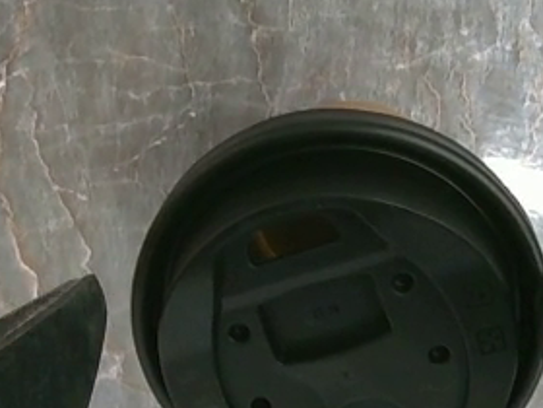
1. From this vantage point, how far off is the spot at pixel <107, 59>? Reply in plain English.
About 0.243 m from the camera.
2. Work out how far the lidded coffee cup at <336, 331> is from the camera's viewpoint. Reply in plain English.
0.149 m or so.
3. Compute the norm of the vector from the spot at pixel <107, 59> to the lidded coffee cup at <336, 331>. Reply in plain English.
About 0.134 m apart.
